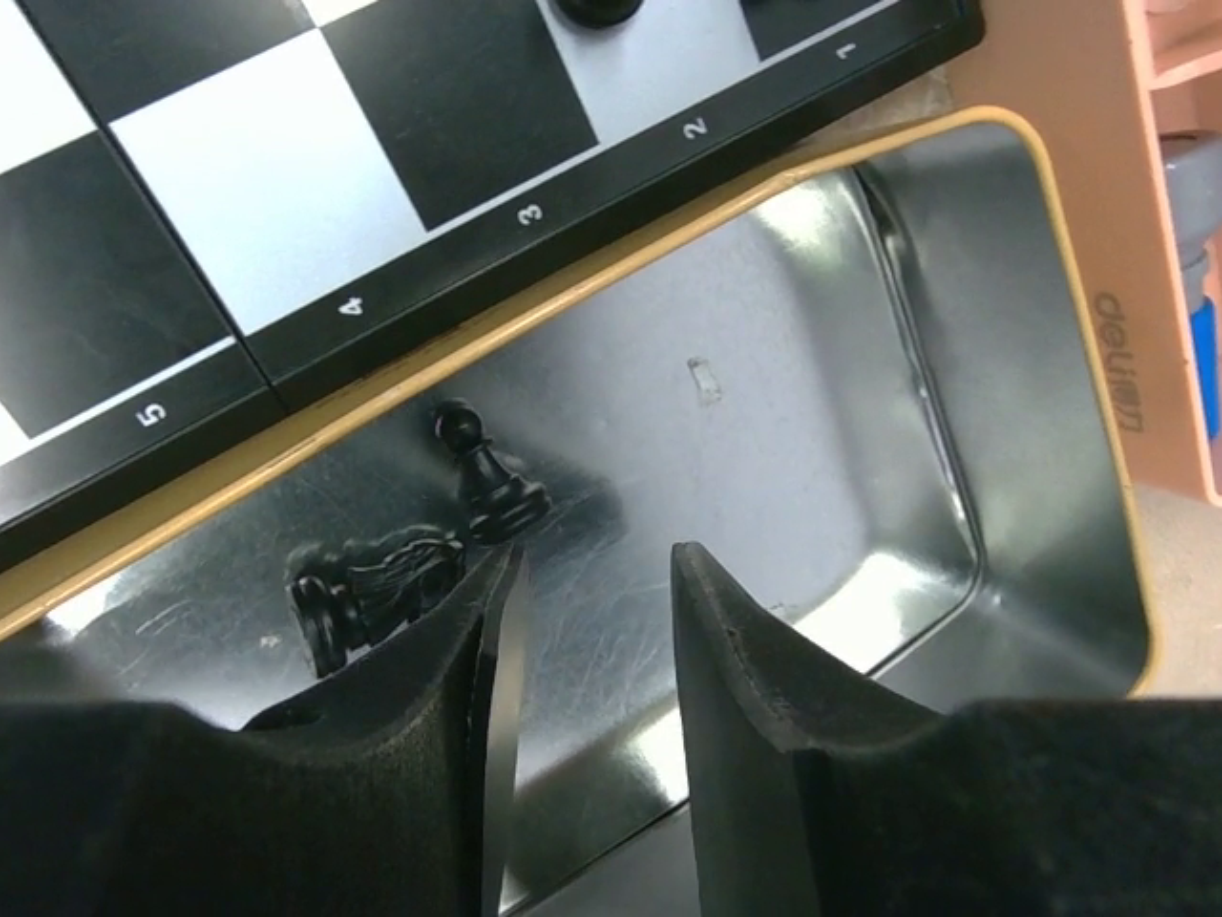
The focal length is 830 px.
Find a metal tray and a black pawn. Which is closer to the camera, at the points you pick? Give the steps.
Metal tray: pixel (814, 402), depth ~ 17.2 cm
Black pawn: pixel (510, 501), depth ~ 15.1 cm
Compare the depths: 15.1 < 17.2
Answer: black pawn
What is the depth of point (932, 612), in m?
0.19
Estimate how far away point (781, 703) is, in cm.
7.7
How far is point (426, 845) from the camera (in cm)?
6.6
